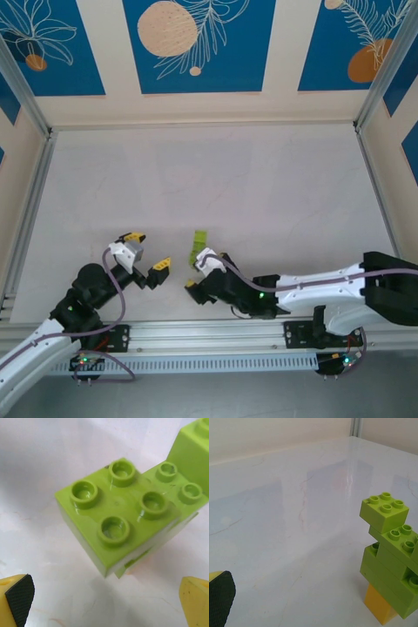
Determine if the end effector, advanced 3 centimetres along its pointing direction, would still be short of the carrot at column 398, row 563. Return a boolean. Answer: true
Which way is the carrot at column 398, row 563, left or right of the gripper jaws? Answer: right
